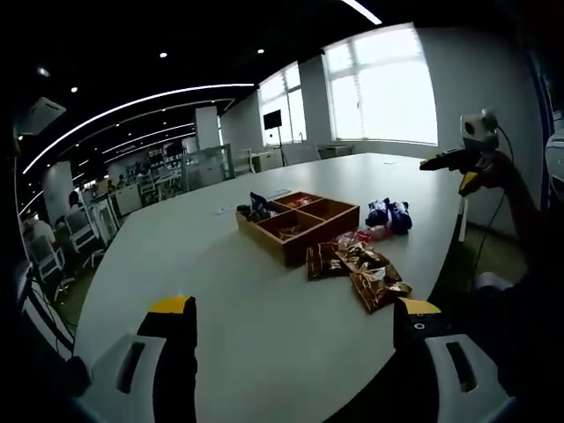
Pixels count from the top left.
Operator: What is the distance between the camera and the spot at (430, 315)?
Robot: Estimated at 65 millimetres.
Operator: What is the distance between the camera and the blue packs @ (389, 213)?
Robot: Estimated at 368 millimetres.
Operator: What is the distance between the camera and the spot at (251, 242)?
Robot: Estimated at 383 millimetres.
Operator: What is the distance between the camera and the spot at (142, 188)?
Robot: Estimated at 3913 millimetres.
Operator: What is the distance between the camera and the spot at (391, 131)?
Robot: Estimated at 2064 millimetres.
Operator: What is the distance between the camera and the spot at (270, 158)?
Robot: Estimated at 3535 millimetres.
